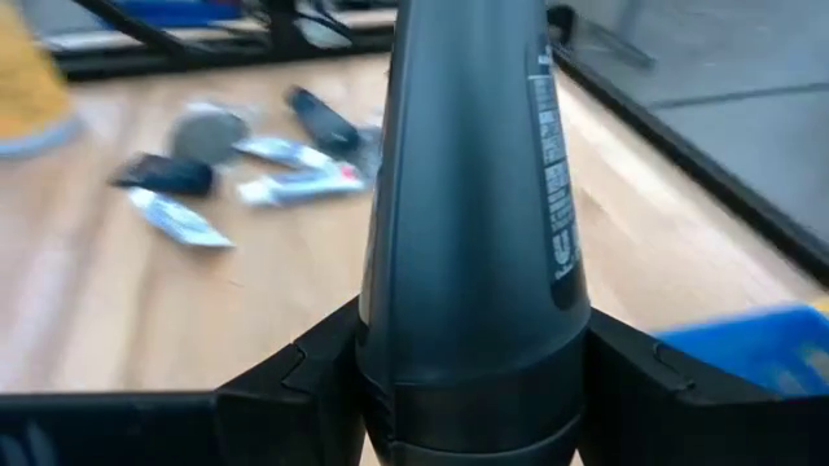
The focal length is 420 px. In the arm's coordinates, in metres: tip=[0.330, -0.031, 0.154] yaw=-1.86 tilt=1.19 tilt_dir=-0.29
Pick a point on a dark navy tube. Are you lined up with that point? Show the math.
Dark navy tube: at (473, 194)
Where the gripper would land, going straight down: (457, 305)
Error right in the picture ≈ -0.002 m
Error up in the picture ≈ -0.015 m, ignoring height (the point only appears above the landing spot because of the viewpoint)
Picture right, in the arm's axes = (cos(yaw), sin(yaw)) = (cos(-1.86), sin(-1.86)) = (-0.285, -0.958)
Picture up, in the arm's axes = (-sin(yaw), cos(yaw)) = (0.958, -0.285)
Move = error right × picture right + error up × picture up = -0.002 × (-0.285, -0.958) + (-0.015) × (0.958, -0.285) = (-0.014, 0.006) m
New position = tip + move = (0.330, -0.031) + (-0.014, 0.006) = (0.316, -0.025) m
Distance to move = √((-0.014)² + 0.006²) = 0.015 m
Lined up (within 0.02 m)? 0.015 < 0.02, so yes
